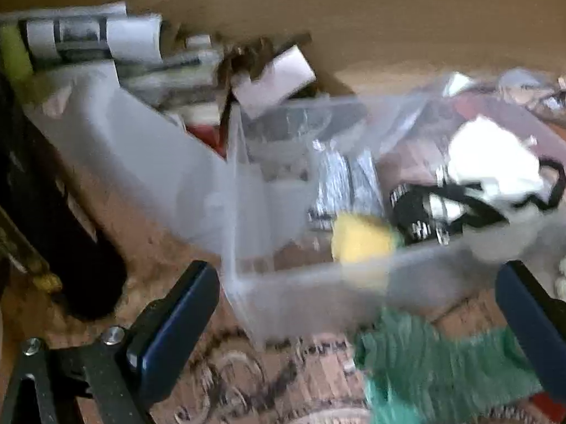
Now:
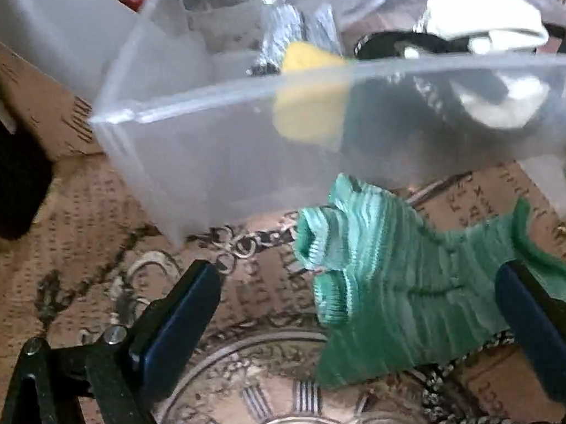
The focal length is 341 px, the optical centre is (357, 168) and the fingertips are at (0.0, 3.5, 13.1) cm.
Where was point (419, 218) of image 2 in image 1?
[438, 336]
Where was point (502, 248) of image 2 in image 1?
[496, 354]
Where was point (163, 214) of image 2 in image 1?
[251, 330]
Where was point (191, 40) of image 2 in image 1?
[253, 174]
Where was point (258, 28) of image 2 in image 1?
[306, 159]
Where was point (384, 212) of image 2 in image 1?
[414, 334]
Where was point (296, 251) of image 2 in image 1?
[352, 358]
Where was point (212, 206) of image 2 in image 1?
[286, 323]
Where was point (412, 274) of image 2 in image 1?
[431, 374]
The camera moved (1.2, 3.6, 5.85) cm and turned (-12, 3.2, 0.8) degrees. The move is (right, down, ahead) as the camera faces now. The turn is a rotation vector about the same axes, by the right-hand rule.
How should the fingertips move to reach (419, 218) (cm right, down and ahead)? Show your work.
Same point in image 1: (438, 336)
Lens distortion: too large to triangulate
Depth ~ 12.5 cm
Right of the camera = (x - centre x) * depth / focal length = (419 - 357) * 12.5 / 341 = 2.3 cm
Down from the camera = (y - centre y) * depth / focal length = (218 - 168) * 12.5 / 341 = 1.8 cm
From the fingertips = (right, down, depth) - fingertips = (2.3, 1.8, 12.5) - (0.0, 3.5, 13.1) = (2.3, -1.7, -0.6) cm
Between the fingers? maybe
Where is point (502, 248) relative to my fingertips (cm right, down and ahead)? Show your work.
Same point in image 1: (496, 354)
Lens distortion: too large to triangulate
Depth ~ 12.6 cm
Right of the camera ~ 5.8 cm
Down from the camera ~ 3.2 cm
From the fingertips = (right, down, depth) - fingertips = (5.8, 3.2, 12.6) - (0.0, 3.5, 13.1) = (5.8, -0.3, -0.5) cm
Between the fingers? no
